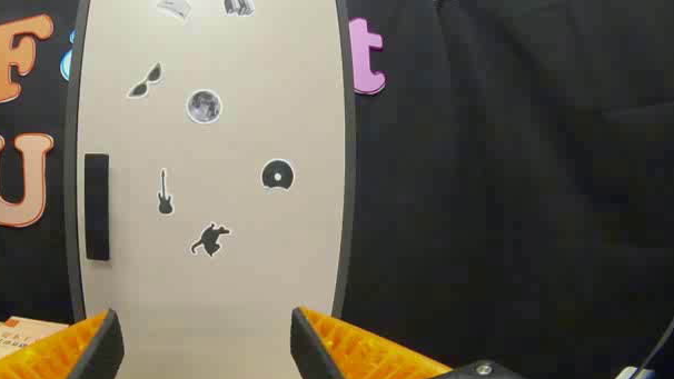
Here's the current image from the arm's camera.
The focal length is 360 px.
> Checking: how far is the book at (10, 341) from the tall beige shoe cabinet at (212, 283)?
48.4 centimetres
> distance camera the tall beige shoe cabinet at (212, 283)
43.0 centimetres
> How much distance separates the camera from the spot at (240, 150)?
43.3 centimetres
> Depth reading at the black handle at (96, 207)?
34.7 centimetres
> checking depth order, the spot at (115, 236) or the spot at (253, 375) nearer the camera?
The spot at (115, 236)
